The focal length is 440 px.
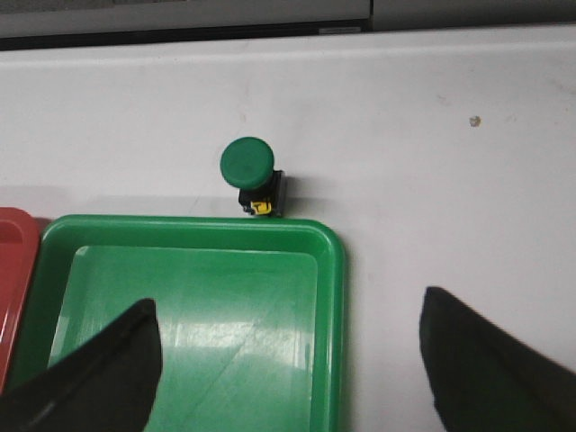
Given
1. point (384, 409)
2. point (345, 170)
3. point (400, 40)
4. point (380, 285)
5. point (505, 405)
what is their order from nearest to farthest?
point (505, 405), point (384, 409), point (380, 285), point (345, 170), point (400, 40)

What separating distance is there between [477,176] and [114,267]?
1.004ft

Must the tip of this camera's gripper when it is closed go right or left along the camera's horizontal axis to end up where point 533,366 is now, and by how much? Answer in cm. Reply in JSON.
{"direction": "right", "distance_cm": 3.9}

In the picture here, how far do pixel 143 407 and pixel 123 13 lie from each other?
0.406 m

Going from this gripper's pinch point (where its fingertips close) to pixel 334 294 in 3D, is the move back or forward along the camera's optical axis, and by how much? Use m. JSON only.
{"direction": "forward", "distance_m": 0.199}

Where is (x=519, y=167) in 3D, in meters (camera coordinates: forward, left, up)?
(0.352, -0.185, 0.030)

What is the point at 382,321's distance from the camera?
12.96 inches

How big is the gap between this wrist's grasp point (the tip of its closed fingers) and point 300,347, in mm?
227

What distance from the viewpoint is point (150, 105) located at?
0.429 metres

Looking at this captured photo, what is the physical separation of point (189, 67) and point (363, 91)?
0.171 metres

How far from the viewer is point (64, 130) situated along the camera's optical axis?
0.435 metres

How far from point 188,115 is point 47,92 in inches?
6.24

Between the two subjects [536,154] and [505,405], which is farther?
[536,154]

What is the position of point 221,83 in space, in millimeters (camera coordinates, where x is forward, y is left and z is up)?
(424, 61, 117)

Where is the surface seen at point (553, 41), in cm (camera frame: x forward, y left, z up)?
(38.3, -23.0, 14.0)

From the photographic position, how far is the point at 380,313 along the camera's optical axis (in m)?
0.331

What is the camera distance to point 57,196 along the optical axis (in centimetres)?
40.9

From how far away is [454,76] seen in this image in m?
0.387

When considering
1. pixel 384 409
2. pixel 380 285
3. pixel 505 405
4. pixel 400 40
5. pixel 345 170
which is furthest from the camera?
pixel 400 40

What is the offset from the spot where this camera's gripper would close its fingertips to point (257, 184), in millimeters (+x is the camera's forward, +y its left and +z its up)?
(185, 22, 46)

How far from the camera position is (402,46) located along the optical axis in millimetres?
405

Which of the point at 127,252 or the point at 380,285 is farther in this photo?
the point at 127,252

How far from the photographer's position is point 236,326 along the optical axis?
34.3 centimetres

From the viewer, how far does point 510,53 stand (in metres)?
0.386

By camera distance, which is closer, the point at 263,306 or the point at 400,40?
the point at 263,306

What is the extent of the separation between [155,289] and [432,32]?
33.1 centimetres

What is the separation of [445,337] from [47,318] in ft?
1.143
